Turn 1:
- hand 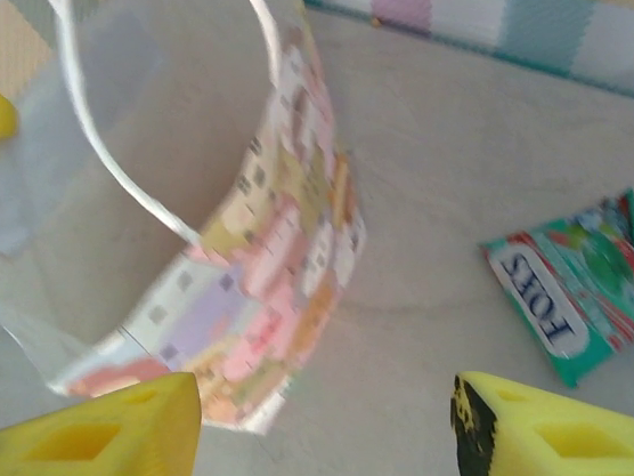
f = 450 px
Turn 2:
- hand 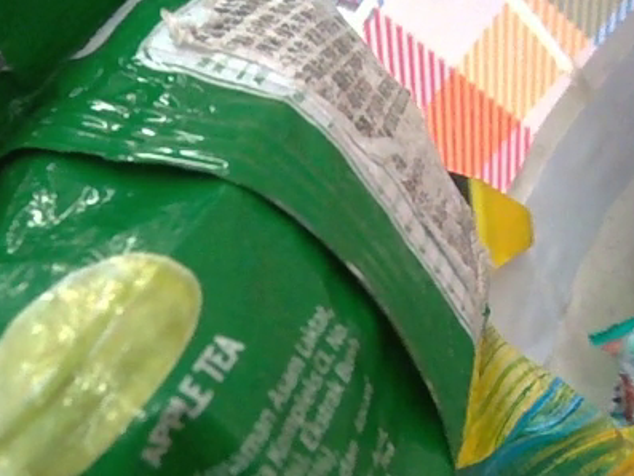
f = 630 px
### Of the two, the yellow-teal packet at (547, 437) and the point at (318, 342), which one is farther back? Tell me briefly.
The yellow-teal packet at (547, 437), I'd say.

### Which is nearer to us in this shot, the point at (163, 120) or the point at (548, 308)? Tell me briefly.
the point at (163, 120)

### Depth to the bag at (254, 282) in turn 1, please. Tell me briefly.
Roughly 0.213 m.

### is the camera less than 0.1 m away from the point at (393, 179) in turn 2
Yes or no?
yes

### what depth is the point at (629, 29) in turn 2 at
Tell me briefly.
I'd estimate 0.256 m.

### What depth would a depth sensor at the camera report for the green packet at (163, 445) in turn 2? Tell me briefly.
0.046 m, roughly.

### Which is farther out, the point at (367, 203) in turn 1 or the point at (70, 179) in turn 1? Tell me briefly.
The point at (367, 203) in turn 1.

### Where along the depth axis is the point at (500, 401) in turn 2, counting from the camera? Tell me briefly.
0.111 m or so.

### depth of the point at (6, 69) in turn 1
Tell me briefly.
Close to 0.514 m.

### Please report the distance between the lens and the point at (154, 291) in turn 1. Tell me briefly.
Estimated at 0.155 m.

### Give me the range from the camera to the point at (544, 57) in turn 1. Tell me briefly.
Depth: 0.507 m.

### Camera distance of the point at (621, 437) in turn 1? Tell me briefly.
The camera is 0.065 m from the point at (621, 437) in turn 1.

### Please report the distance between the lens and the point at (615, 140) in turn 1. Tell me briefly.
It's about 0.444 m away.

